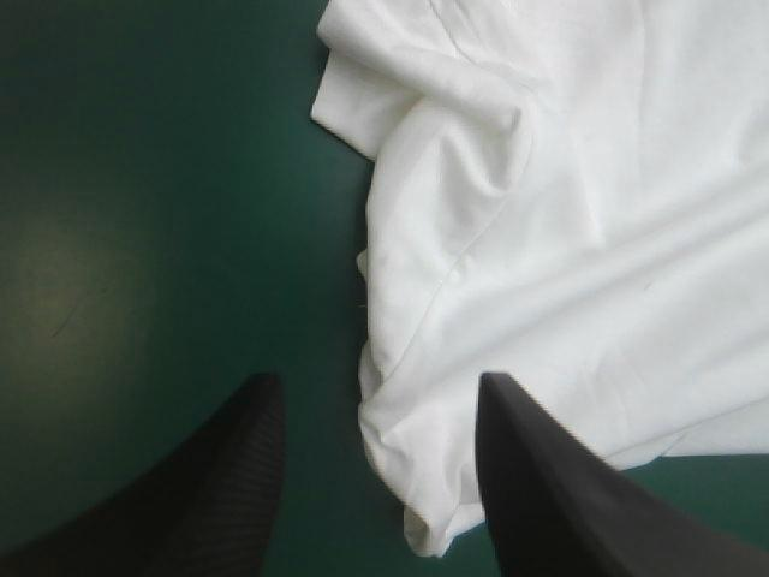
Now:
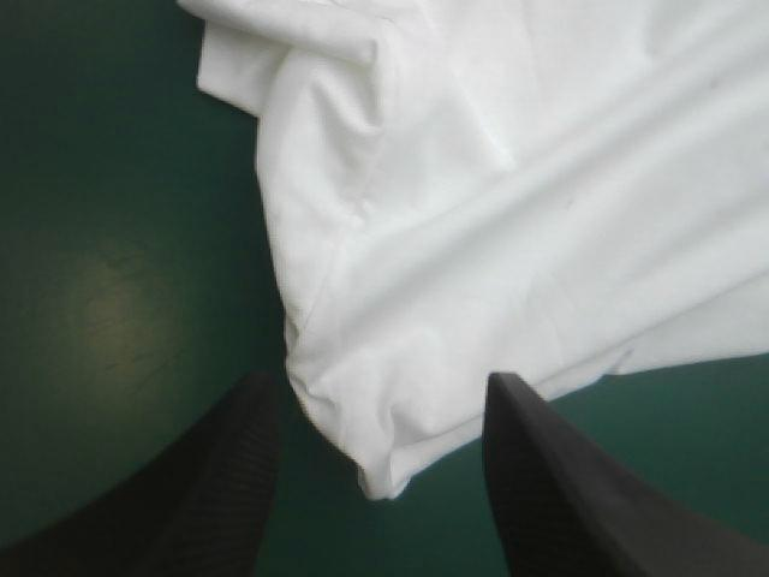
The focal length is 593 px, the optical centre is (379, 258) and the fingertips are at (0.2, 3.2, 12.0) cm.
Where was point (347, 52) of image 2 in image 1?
[488, 114]
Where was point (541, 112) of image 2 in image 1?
[637, 196]
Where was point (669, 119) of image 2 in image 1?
[751, 224]
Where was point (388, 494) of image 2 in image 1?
[438, 552]
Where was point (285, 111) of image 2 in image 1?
[409, 158]
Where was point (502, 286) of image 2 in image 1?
[576, 358]
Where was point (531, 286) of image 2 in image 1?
[601, 362]
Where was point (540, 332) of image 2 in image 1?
[609, 408]
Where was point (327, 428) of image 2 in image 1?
[396, 482]
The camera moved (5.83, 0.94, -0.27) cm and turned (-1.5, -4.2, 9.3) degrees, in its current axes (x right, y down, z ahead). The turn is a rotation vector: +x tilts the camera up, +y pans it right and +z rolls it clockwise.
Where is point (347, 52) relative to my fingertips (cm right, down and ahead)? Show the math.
In image 1: (488, 114)
Lens distortion: small
Corrected for the turn = (488, 114) rotated by (1.5, 4.2, -9.3) degrees = (508, 76)
Shift in x = 508 - 347 = 161 px
Pixels from centre = 508 - 379 = 129 px
Depth = (focal length × move right - pixels from centre × move ahead) / shift = (593 × 5.83 - 129 × (-0.27)) / 161 = (3457.19 - (-34.83)) / 161 = 3492.02 / 161 = 21.7 cm
Right of the camera = (x - centre x) × depth / focal length = (347 - 379) × 21.7 / 593 = -1.2 cm
Down from the camera = (y - centre y) × depth / focal length = (52 - 258) × 21.7 / 593 = -7.5 cm
From the fingertips = (right, down, depth) - fingertips = (-1.2, -7.5, 21.7) - (0.2, 3.2, 12.0) = (-1.4, -10.7, 9.7) cm
Between the fingers? no
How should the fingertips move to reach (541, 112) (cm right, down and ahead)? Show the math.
In image 1: (637, 196)
Lens distortion: small
Corrected for the turn = (637, 196) rotated by (1.5, 4.2, -9.3) degrees = (676, 132)
Shift in x = 676 - 541 = 135 px
Pixels from centre = 676 - 379 = 297 px
Depth = (focal length × move right - pixels from centre × move ahead) / shift = (593 × 5.83 - 297 × (-0.27)) / 135 = (3457.19 - (-80.19)) / 135 = 3537.38 / 135 = 26.2 cm
Right of the camera = (x - centre x) × depth / focal length = (541 - 379) × 26.2 / 593 = 7.2 cm
Down from the camera = (y - centre y) × depth / focal length = (112 - 258) × 26.2 / 593 = -6.5 cm
From the fingertips = (right, down, depth) - fingertips = (7.2, -6.5, 26.2) - (0.2, 3.2, 12.0) = (7.0, -9.7, 14.2) cm
Between the fingers? no
